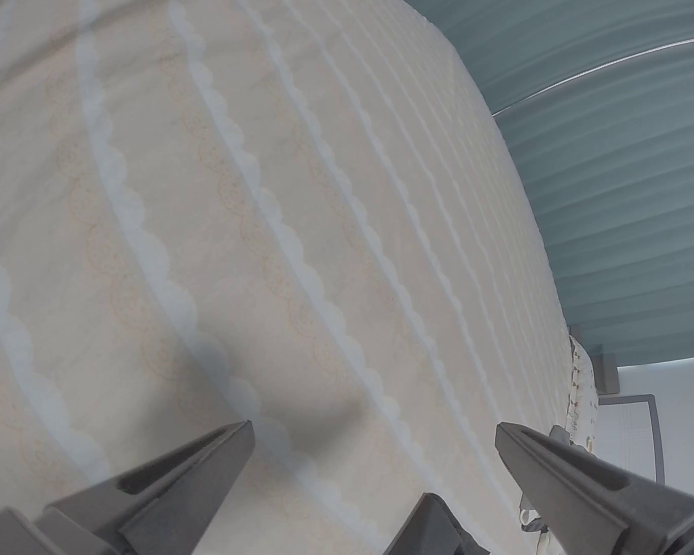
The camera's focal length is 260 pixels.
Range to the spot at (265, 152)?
6.8 in.

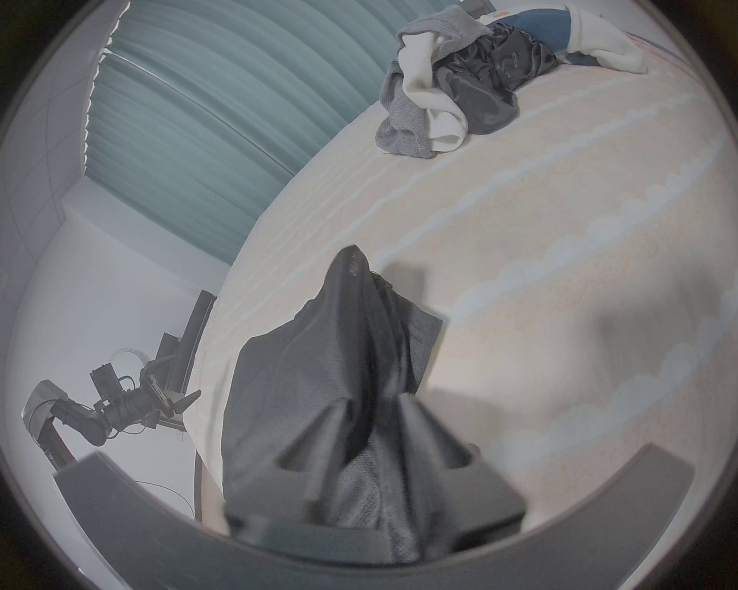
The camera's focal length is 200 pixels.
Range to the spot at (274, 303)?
11.7 in.

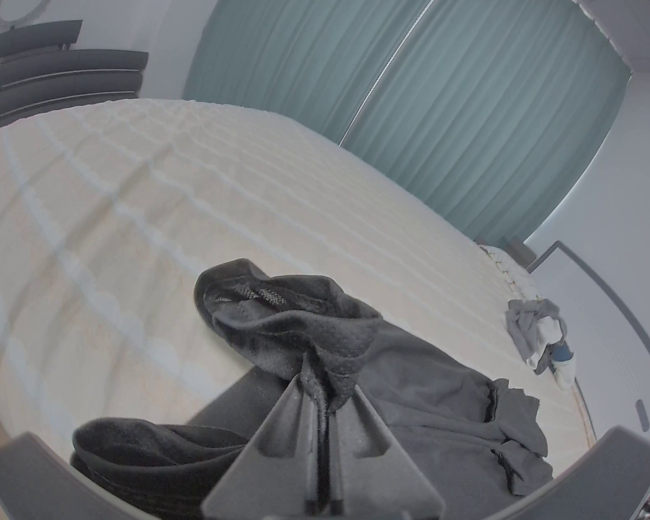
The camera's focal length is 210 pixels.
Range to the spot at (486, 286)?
24.7 in.

